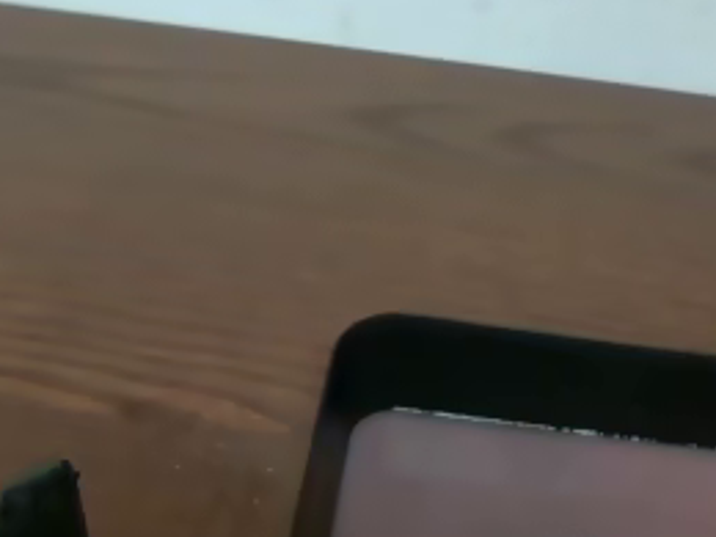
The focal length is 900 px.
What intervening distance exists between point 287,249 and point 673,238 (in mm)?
197

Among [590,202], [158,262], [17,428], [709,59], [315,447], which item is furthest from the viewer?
[709,59]

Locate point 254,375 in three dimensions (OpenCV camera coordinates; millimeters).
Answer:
(-38, 40, 350)

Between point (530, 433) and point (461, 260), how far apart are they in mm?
112

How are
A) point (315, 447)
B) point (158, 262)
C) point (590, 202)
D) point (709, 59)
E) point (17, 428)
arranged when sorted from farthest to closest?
point (709, 59)
point (590, 202)
point (158, 262)
point (17, 428)
point (315, 447)

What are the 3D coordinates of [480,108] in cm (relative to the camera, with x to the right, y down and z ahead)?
(7.7, -10.0, 55.0)

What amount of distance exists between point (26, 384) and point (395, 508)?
0.142 m

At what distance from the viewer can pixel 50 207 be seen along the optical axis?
0.431 m

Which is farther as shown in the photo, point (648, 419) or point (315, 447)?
point (648, 419)

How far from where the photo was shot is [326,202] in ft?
1.483

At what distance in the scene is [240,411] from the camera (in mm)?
334

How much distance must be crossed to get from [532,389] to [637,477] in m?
0.048

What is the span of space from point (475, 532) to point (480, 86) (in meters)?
0.352

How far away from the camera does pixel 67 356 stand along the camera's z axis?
0.353 meters

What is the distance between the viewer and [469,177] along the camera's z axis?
0.482m

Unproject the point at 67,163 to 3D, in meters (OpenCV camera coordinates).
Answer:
(-0.144, -0.053, 0.463)

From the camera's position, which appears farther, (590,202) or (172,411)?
(590,202)

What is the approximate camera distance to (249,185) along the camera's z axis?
459 mm

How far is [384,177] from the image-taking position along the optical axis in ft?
1.562

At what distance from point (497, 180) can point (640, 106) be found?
0.510 feet

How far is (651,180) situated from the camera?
0.495 m

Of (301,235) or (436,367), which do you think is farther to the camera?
(301,235)

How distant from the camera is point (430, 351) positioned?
321 mm
